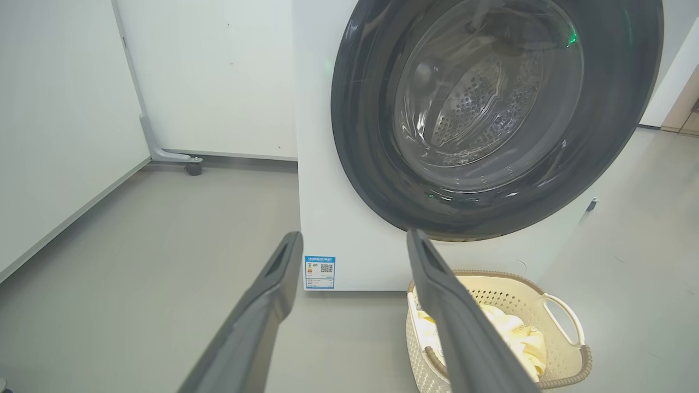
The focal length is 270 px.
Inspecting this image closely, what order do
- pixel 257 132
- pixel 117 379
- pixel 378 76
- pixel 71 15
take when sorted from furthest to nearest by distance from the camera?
pixel 257 132
pixel 71 15
pixel 117 379
pixel 378 76

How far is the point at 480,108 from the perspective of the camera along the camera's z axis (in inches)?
17.69

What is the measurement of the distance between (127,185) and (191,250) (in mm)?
499

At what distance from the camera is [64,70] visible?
63.7 cm

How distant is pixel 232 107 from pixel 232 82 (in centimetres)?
8.8

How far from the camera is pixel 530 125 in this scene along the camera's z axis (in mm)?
451

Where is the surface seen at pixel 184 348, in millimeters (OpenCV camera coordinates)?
(-314, 302, 496)

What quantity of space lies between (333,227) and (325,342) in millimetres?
234

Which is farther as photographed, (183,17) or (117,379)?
(183,17)

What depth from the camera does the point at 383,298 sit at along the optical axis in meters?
0.625

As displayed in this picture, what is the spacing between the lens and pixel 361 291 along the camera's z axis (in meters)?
0.638

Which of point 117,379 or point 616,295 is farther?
point 616,295

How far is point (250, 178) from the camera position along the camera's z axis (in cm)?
105.1

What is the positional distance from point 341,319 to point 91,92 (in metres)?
0.924

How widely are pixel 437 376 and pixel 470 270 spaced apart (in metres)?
0.282

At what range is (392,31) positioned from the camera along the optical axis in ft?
1.086

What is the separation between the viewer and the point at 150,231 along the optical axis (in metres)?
0.765

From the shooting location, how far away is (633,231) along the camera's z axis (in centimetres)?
96.8

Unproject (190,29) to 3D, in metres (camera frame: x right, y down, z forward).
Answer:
(-0.498, -0.502, 0.814)

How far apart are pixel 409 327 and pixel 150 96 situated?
1081mm

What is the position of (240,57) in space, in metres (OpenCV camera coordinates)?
(-0.359, -0.433, 0.865)

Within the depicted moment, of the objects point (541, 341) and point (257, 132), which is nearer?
point (541, 341)

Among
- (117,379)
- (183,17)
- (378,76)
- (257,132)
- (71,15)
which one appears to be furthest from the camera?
(257,132)
